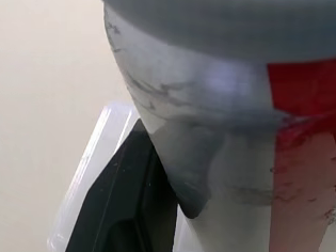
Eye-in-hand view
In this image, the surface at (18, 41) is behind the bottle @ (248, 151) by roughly 0.268 m.
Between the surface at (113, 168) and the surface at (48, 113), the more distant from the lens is the surface at (48, 113).
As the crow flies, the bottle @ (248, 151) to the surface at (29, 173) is 0.216 m.
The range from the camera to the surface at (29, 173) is 0.259 m.
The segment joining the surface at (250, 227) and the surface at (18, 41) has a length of 0.289 m.
